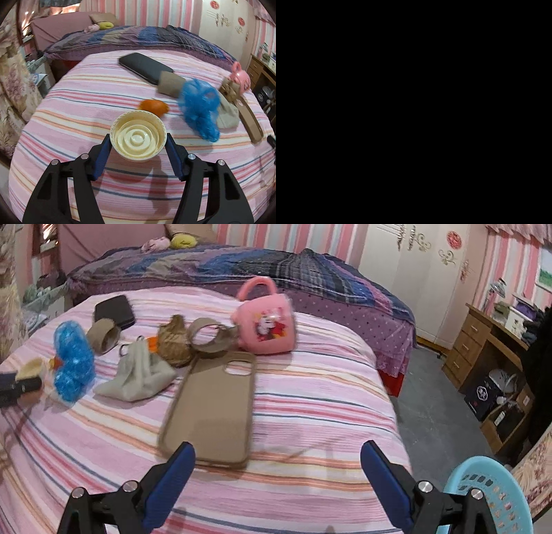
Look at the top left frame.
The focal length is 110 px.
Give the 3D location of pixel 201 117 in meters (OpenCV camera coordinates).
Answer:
(0.089, 0.008, 0.135)

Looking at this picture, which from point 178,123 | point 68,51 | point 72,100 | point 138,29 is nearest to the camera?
point 178,123

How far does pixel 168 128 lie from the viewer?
0.158m

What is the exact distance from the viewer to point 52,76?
96.2 cm

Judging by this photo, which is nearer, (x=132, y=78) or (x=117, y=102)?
(x=117, y=102)

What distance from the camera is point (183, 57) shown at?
0.322 metres

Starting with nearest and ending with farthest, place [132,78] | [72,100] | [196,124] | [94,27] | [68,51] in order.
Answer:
[196,124], [72,100], [132,78], [68,51], [94,27]

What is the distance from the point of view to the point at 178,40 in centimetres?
67.1

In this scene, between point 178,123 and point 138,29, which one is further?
point 138,29

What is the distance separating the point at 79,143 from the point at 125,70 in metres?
0.211

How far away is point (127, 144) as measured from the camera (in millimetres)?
108

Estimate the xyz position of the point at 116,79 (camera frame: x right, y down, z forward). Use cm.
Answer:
(-5.1, -7.3, 23.7)

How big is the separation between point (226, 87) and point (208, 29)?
220.9 cm

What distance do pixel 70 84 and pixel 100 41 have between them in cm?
73.5

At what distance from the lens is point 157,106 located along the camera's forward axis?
0.530ft

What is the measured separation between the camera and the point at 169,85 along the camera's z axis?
0.198 m

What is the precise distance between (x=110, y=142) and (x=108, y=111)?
0.265ft

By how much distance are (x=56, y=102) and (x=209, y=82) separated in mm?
388

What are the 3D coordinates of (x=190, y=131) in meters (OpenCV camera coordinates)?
(0.081, 0.030, 0.154)

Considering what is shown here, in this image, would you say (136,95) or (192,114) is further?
(136,95)

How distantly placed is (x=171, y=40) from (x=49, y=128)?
2.873 feet

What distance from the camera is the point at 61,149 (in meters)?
0.123

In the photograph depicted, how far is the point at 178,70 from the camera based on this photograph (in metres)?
0.276
